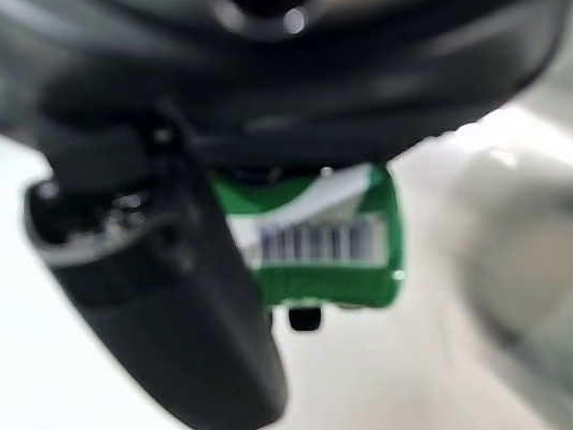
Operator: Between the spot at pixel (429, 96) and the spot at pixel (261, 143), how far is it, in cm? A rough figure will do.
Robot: 3
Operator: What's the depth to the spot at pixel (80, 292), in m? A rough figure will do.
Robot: 0.06
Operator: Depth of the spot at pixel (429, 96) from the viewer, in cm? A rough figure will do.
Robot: 6
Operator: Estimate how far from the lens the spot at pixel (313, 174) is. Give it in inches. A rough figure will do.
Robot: 4
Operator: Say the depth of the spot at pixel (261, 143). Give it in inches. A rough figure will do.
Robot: 3
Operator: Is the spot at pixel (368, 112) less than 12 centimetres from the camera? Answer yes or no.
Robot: Yes.
